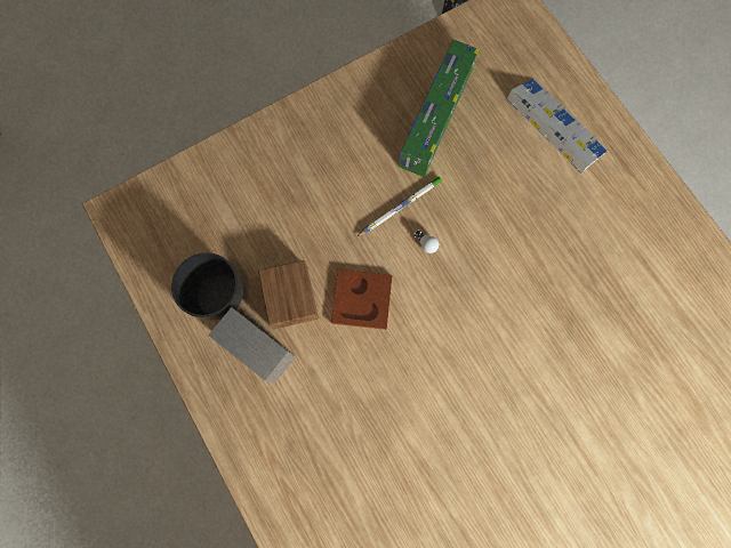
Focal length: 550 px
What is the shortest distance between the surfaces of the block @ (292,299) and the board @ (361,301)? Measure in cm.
2
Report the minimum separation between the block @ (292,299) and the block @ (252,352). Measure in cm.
1
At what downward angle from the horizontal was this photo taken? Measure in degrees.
77
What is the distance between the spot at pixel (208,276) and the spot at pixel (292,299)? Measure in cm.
13
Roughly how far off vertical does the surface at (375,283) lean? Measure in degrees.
90
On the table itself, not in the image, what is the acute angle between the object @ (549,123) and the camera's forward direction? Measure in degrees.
41
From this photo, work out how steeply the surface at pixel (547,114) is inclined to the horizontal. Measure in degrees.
25
